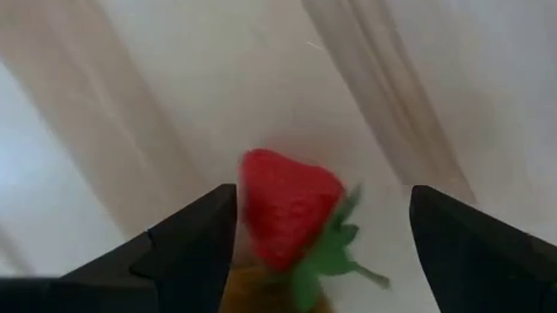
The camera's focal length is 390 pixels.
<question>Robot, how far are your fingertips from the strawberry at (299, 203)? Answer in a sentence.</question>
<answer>It measures 0.8 centimetres.</answer>
